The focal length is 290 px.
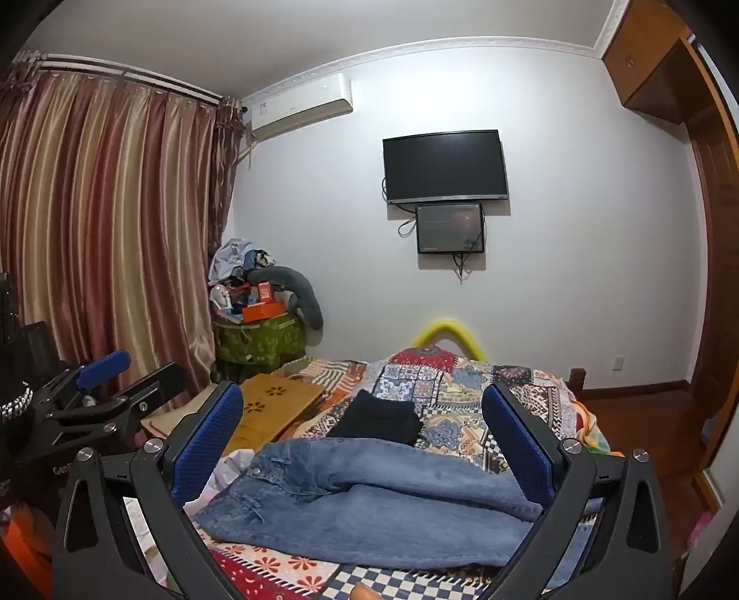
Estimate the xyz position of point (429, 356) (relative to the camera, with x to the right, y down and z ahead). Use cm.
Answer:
(25.4, 18.5, 102.9)

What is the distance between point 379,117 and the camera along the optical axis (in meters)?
1.612

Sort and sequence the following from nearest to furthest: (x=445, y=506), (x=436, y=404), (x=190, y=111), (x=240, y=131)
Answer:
(x=445, y=506) → (x=436, y=404) → (x=190, y=111) → (x=240, y=131)

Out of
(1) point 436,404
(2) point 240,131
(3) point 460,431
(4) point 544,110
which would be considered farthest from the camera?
(2) point 240,131

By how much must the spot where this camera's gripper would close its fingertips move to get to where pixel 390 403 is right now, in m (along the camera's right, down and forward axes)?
(0.088, 0.258, 0.700)

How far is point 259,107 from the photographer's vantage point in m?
1.776

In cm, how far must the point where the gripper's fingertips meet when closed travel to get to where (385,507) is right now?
35.7

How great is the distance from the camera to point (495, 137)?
1330 millimetres

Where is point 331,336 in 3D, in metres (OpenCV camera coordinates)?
(-0.215, 0.211, 2.041)

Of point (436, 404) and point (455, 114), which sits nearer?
point (436, 404)

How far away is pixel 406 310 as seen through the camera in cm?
180.9

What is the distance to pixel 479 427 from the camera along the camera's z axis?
603 millimetres

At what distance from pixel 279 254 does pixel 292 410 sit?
1.449 meters

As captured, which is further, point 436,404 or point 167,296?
point 167,296

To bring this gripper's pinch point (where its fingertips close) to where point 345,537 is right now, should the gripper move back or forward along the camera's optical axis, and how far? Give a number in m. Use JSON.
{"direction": "forward", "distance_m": 0.163}

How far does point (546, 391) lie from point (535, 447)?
2.653 ft

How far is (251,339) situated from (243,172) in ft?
4.750

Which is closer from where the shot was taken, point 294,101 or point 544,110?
point 544,110

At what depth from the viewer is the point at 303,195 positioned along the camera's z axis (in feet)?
6.319

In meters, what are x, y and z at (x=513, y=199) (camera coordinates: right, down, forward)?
(0.900, -0.640, 1.429)

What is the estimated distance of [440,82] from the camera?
1404mm

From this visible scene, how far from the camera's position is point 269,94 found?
1.819m

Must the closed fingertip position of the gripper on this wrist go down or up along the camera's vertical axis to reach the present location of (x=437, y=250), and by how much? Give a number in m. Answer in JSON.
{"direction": "up", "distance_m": 0.365}

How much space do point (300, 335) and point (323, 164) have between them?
1.246m

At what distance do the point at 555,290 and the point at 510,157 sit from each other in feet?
2.794

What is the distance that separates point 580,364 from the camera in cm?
142.9

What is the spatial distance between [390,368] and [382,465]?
1.833 feet
